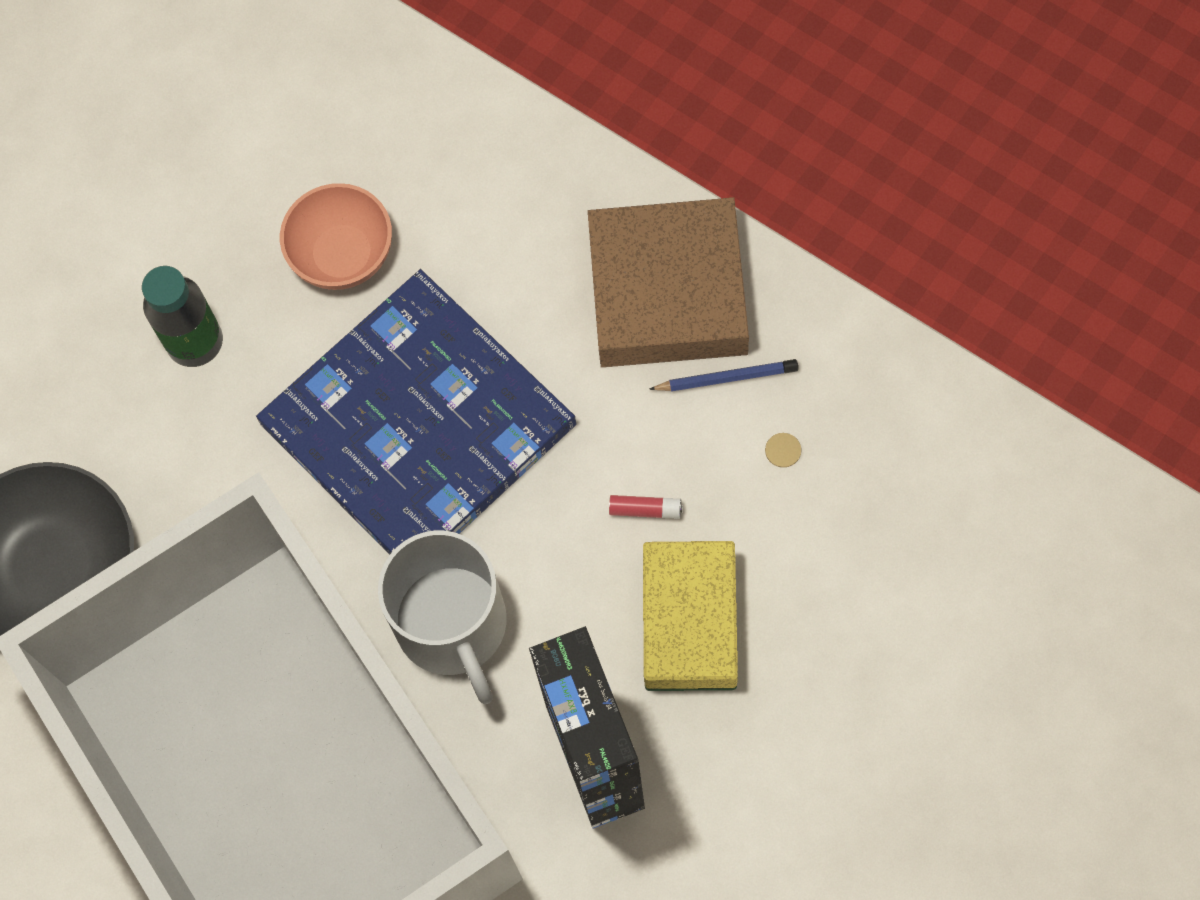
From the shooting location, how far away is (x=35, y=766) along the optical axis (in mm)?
1545

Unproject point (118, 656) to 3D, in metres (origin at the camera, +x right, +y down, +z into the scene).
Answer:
(-0.334, 0.143, 1.565)

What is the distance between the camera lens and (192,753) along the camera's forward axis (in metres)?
1.540

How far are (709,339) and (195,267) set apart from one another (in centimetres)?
38.7

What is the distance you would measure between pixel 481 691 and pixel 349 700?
0.113 m

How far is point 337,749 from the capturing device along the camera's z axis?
1.537 m

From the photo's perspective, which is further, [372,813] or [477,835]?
[372,813]

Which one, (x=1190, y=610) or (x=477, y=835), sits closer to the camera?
(x=477, y=835)

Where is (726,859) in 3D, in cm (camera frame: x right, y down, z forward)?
(8.4, 27.3, 150.4)

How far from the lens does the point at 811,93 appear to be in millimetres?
2467

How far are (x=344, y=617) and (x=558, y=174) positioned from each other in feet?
1.346

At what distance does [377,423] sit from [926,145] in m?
1.035

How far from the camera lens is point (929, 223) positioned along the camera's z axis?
7.906 ft

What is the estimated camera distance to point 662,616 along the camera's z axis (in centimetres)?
152.5

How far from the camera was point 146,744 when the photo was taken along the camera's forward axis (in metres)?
1.544

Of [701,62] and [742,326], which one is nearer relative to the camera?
[742,326]

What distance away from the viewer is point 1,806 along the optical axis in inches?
60.51
